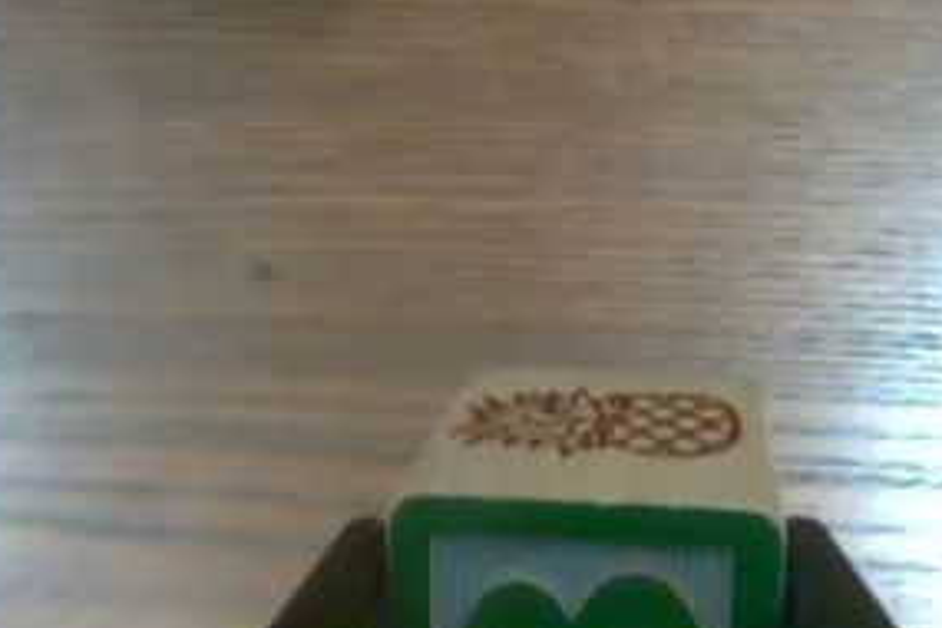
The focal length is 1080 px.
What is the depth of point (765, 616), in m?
0.072
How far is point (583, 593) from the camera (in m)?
0.071
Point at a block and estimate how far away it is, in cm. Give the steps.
Position in the image: (583, 517)
Endpoints: (388, 576), (781, 576)
Size in pixels = 781 - 388 = 393 px
Real size: about 2.7 cm
Distance = focal length * real size / size in pixels = 1080 * 2.7 / 393 = 7.4 cm
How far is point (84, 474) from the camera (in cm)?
18.4
